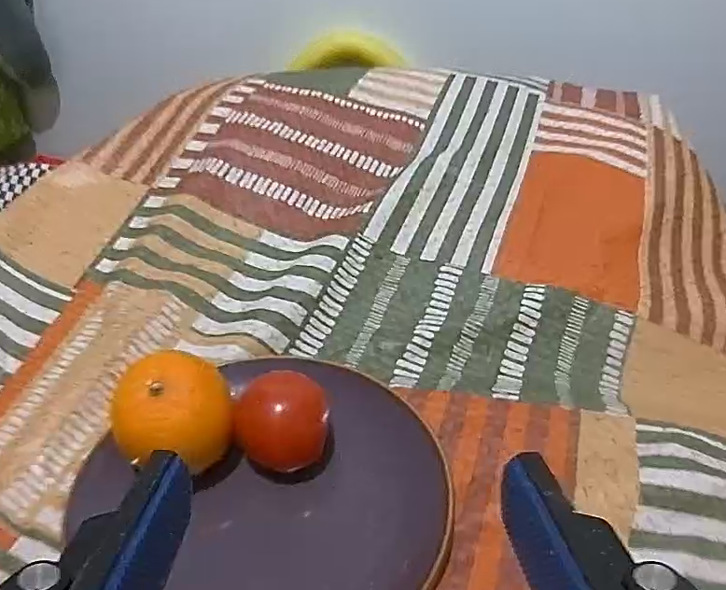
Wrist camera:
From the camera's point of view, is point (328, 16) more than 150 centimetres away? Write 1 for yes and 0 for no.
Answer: 0
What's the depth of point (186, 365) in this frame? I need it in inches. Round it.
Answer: Its depth is about 11 inches.
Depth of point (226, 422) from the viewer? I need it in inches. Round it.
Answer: 11 inches.
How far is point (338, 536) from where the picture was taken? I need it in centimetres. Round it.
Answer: Estimated at 25 centimetres.
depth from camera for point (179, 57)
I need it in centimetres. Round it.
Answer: It's roughly 131 centimetres from the lens.
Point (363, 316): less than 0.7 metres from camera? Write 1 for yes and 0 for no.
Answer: 1
